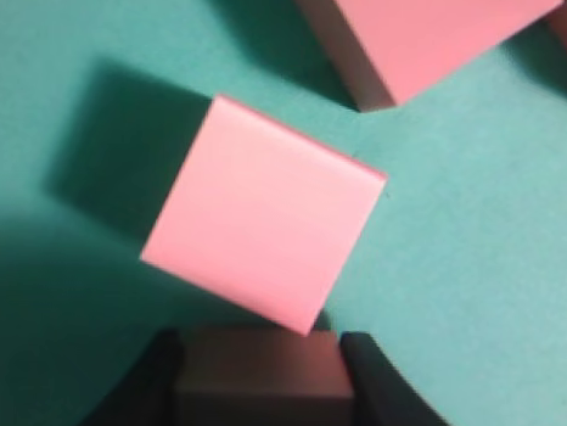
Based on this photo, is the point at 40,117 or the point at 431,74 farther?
the point at 40,117

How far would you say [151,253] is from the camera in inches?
3.74

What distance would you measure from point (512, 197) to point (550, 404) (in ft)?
0.153

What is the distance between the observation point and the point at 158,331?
0.127 metres

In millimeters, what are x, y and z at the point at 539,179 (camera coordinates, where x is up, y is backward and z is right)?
(7, -129, 54)

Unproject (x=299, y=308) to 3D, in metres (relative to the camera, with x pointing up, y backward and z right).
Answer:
(-0.015, -0.097, 0.003)

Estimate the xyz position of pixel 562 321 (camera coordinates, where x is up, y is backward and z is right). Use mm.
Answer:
(-24, -133, 60)

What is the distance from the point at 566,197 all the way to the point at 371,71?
0.195ft

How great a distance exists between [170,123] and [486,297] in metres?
0.077

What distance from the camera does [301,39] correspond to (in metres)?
0.122

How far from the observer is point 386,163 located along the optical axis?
0.126 m

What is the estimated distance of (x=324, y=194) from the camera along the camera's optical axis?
0.095 meters

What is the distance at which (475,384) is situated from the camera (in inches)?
5.24

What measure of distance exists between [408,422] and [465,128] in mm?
66

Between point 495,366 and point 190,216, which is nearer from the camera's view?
point 190,216

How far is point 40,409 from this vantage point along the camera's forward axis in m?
0.127

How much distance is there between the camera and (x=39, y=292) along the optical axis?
0.124 meters

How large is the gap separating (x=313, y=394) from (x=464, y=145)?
63mm

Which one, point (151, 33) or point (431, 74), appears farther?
point (151, 33)

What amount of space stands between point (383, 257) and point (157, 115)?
2.22 inches

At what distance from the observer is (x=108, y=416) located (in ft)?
0.279
